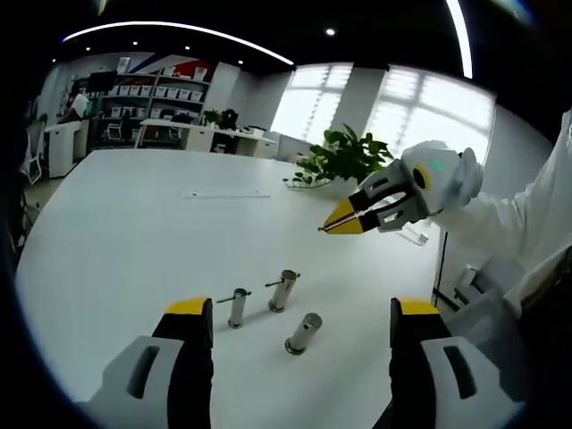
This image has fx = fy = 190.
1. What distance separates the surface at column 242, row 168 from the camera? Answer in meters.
0.842 meters
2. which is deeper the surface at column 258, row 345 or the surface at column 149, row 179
the surface at column 149, row 179
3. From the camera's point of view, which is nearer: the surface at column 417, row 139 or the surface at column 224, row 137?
the surface at column 417, row 139
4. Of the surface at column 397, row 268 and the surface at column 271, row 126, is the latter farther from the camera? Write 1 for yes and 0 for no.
1
